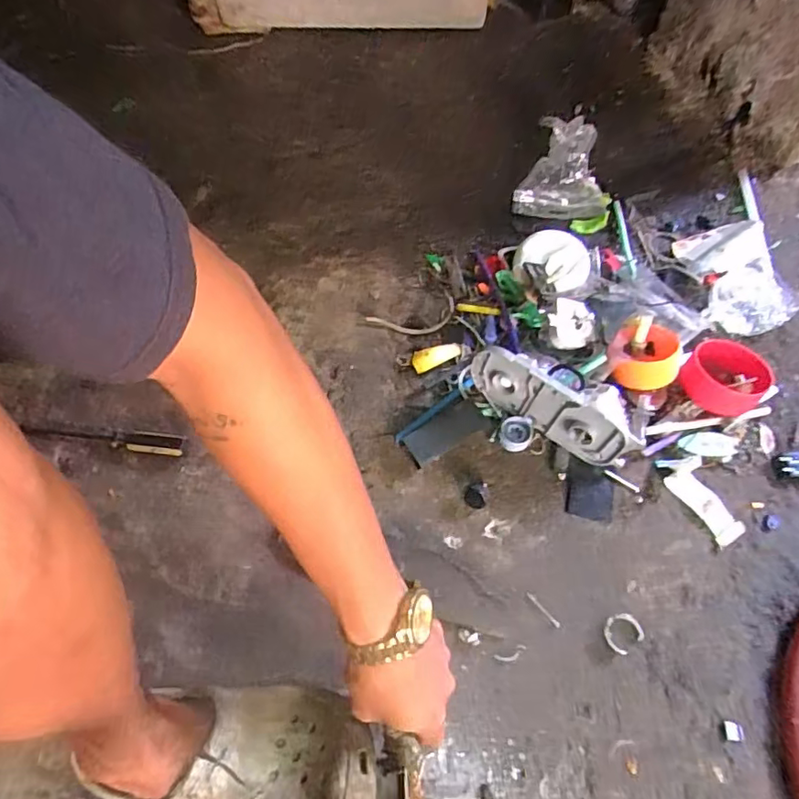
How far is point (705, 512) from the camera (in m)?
0.611
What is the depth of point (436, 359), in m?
0.699
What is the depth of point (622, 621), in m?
0.553
